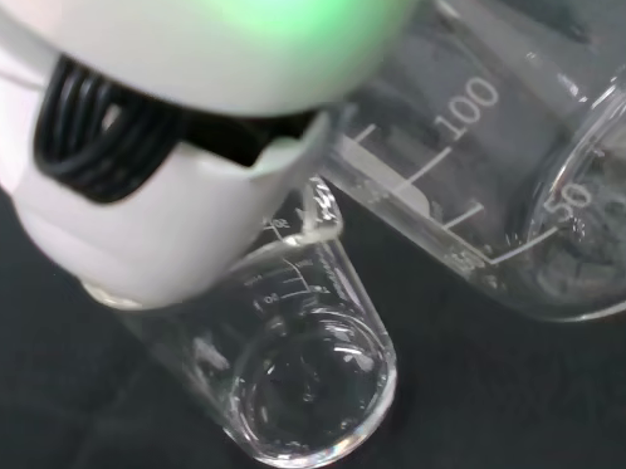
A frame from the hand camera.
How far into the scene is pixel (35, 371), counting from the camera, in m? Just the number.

0.327

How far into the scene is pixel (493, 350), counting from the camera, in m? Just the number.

0.255

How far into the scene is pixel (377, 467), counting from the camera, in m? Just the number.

0.242

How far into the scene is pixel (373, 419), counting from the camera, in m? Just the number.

0.251

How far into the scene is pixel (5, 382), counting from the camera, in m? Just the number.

0.329

